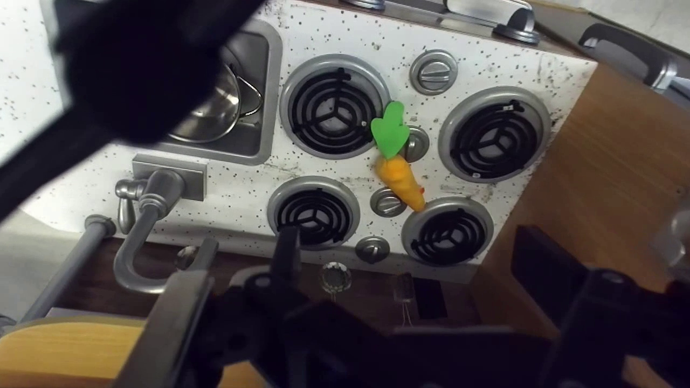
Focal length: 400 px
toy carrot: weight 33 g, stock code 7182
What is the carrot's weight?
The toy carrot weighs 33 g.
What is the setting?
It is a toy kitchen with a speckled countertop.
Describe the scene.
A toy kitchen counter is seen from above, with four black coil burners, grey knobs, and a sink with a metal pot in it next to a grey faucet. An orange toy carrot with a green top lies between the burners. Dark, blurry parts of the robot or gripper cover some of the view.
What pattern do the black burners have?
Spiral coils
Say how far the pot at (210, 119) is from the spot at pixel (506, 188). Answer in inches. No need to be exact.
15 inches
